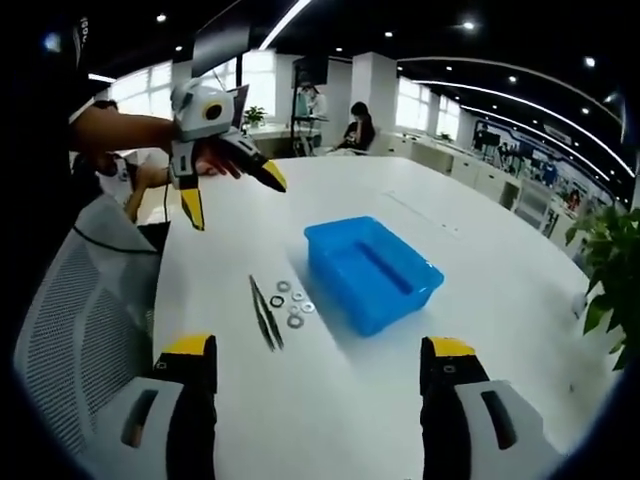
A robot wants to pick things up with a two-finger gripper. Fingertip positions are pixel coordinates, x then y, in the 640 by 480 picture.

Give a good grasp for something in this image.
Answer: [[310, 284], [344, 271]]

